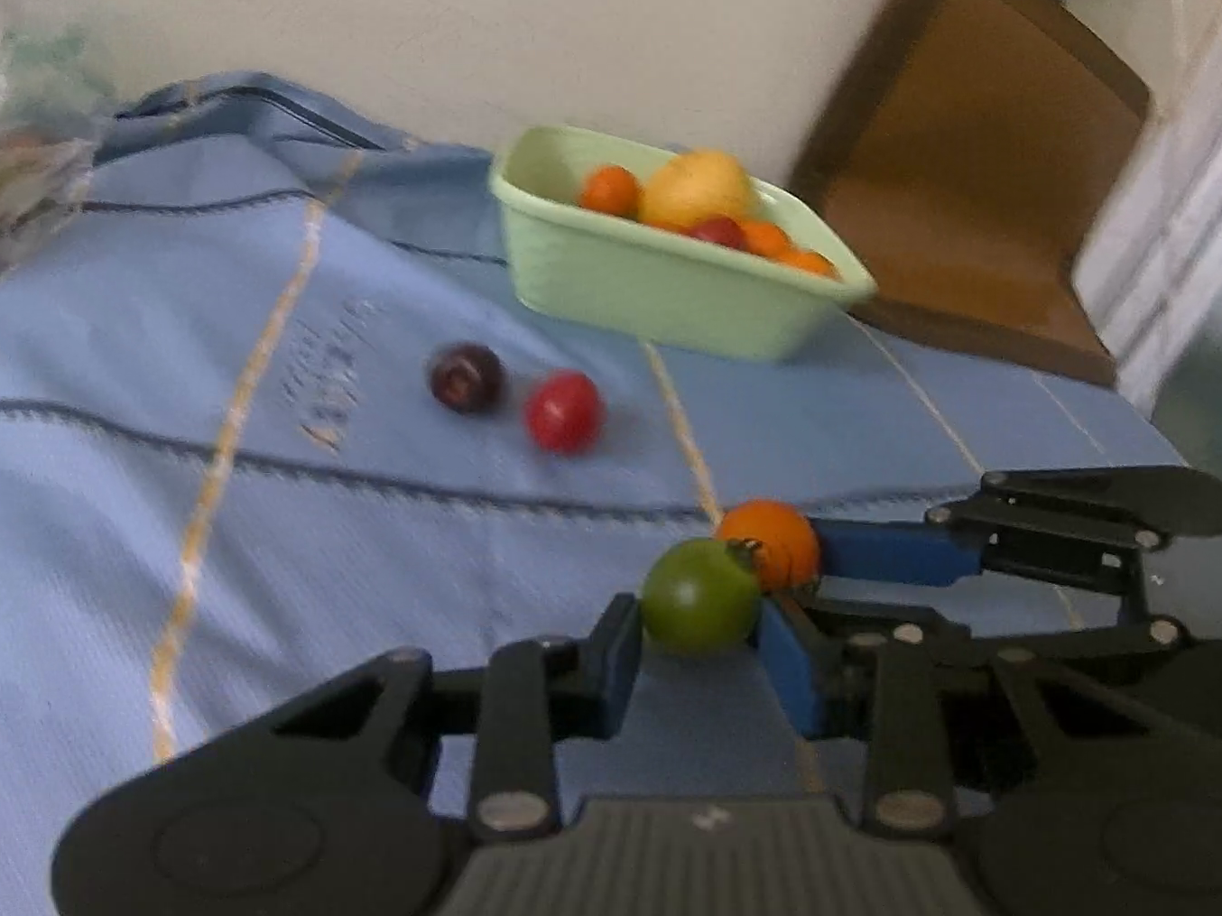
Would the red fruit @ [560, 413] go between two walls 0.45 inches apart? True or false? False.
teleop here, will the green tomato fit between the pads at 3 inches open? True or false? True.
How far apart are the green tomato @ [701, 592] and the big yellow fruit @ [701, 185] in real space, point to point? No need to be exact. 10 inches.
